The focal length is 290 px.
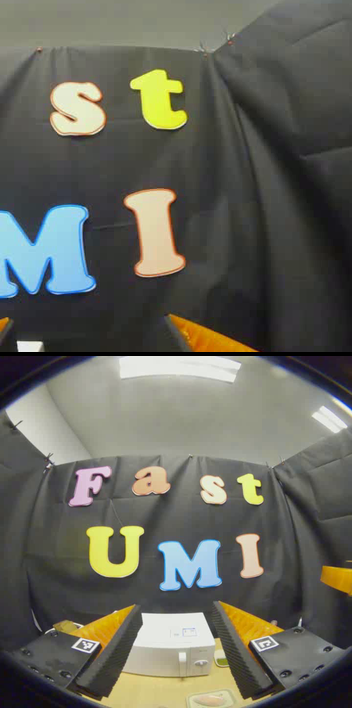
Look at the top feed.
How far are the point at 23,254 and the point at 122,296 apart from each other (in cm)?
32.8

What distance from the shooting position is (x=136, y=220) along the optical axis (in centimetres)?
84.6

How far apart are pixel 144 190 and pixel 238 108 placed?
0.46 meters

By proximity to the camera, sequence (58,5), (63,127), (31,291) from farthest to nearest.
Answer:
(58,5), (63,127), (31,291)

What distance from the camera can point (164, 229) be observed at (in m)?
0.86

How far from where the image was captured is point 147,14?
1979 mm

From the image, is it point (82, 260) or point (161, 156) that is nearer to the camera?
point (82, 260)

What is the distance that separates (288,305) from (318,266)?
147 mm

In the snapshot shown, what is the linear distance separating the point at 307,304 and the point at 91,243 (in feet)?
2.17

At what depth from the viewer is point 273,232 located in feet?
2.56

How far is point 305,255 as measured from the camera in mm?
699

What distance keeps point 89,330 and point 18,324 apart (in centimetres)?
21.6

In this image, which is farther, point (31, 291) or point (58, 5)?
point (58, 5)

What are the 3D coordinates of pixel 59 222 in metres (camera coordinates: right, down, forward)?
(-0.336, 0.152, 0.768)

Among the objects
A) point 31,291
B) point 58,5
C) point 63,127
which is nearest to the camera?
point 31,291

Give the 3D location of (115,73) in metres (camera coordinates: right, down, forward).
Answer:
(-0.203, -0.443, 1.005)

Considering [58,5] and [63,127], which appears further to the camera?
[58,5]

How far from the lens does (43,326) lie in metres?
0.66

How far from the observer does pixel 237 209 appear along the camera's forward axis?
90.2 cm

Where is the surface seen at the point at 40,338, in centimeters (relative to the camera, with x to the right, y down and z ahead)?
(-36.6, 54.7, 64.4)

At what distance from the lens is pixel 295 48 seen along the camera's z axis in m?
0.76

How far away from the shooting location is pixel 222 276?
2.789 ft

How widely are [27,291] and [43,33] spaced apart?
2.33 m
